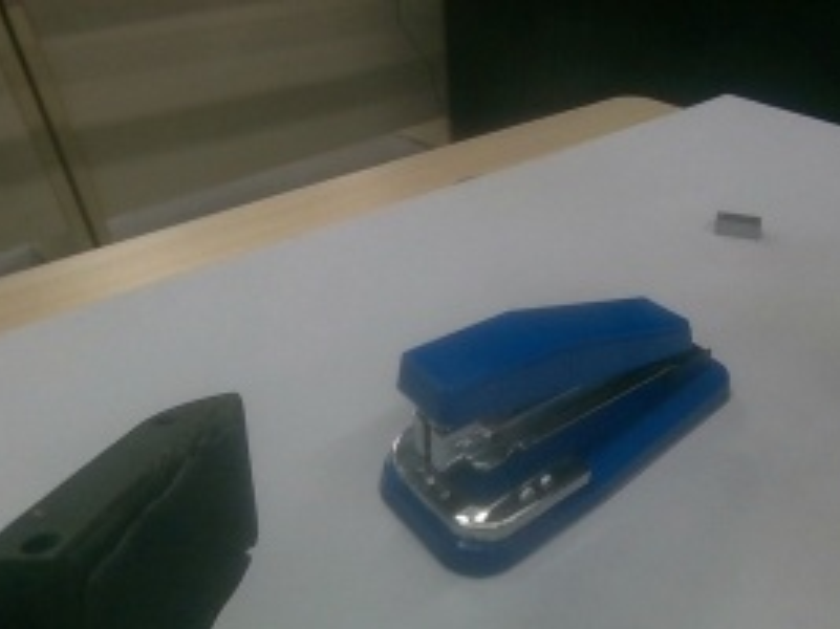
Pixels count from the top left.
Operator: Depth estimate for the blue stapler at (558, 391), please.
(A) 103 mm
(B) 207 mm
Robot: B
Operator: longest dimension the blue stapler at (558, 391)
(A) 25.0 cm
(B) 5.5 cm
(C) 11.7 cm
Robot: C
